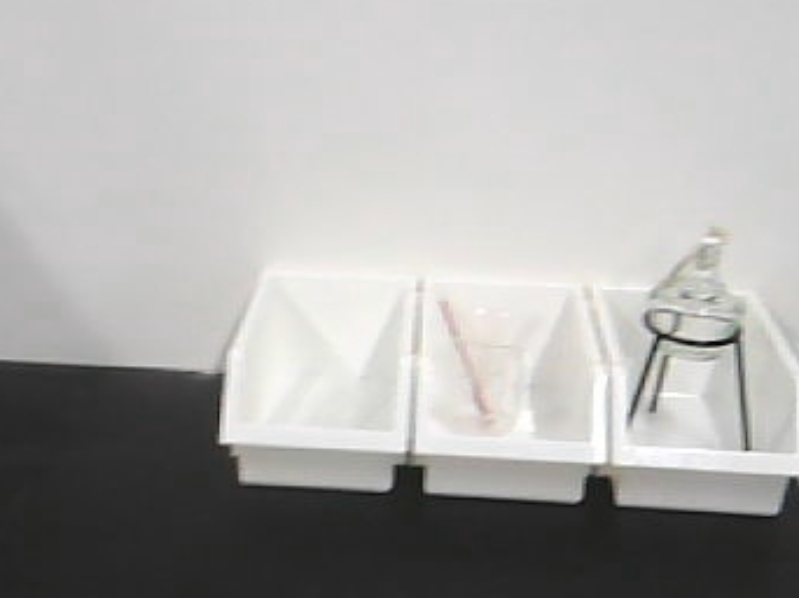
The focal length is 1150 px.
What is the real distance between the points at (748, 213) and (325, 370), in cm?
43.0
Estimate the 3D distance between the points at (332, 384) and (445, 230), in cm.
18.6
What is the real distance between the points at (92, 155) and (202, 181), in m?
0.110
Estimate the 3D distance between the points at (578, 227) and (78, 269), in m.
0.499
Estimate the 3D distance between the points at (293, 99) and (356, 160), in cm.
8.2
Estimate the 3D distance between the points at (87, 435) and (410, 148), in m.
0.403
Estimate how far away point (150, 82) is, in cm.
108.8
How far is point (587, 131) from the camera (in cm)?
105.0
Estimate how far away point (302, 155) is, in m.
1.099
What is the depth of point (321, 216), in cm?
112.2
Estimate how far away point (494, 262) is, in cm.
110.9
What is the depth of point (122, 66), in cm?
108.4
